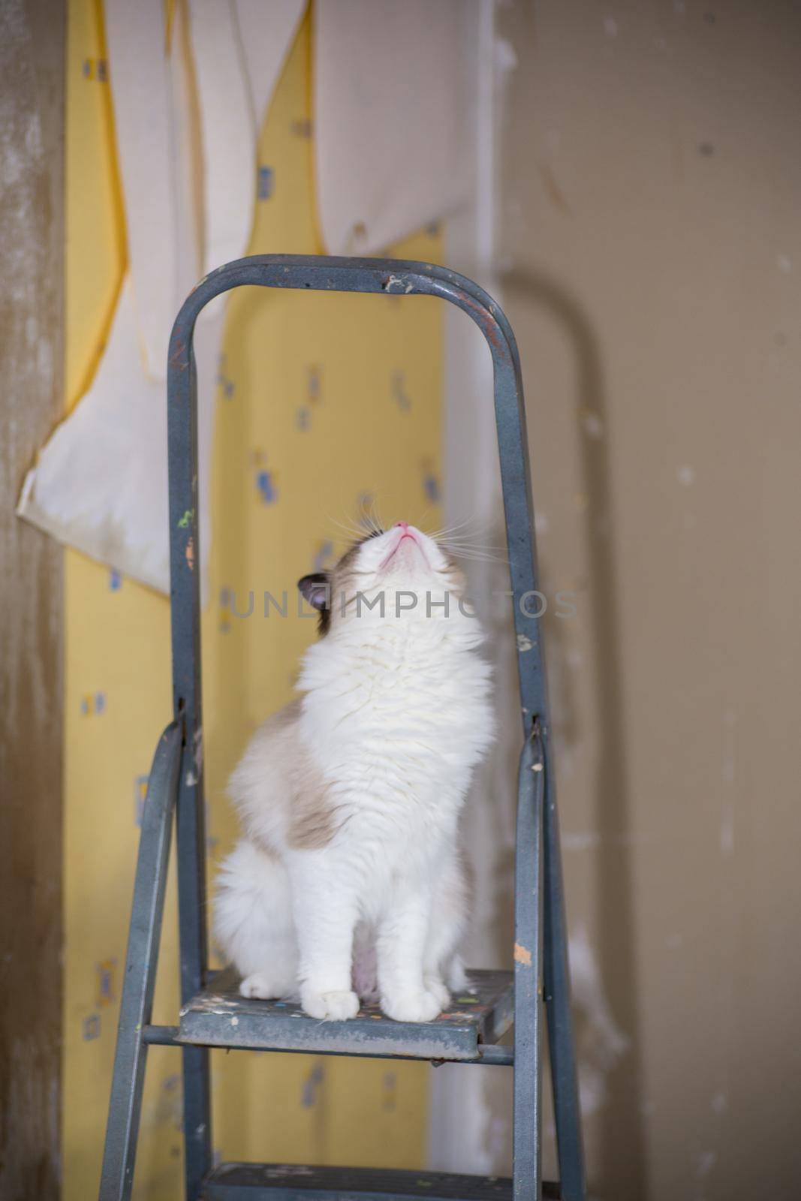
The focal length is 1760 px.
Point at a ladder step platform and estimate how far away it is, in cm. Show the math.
Location: (356, 1033)
Edge pixels: (182, 1024), (510, 1024)
Size in pixels = 510 - 182 = 328 px
Real size ≈ 33.2 cm
Distance from the camera = focal length * real size / size in pixels = 1760 * 33.2 / 328 = 178.1 cm
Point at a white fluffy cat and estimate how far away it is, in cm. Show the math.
Location: (362, 796)
Edge pixels: (323, 1015), (414, 528)
Size in pixels = sqrt((414 - 323)^2 + (1015 - 528)^2) = 495 px
Real size ≈ 52.6 cm
Distance from the camera = focal length * real size / size in pixels = 1760 * 52.6 / 495 = 187.0 cm
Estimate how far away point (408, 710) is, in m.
1.863
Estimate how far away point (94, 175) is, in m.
2.162
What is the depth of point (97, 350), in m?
2.170
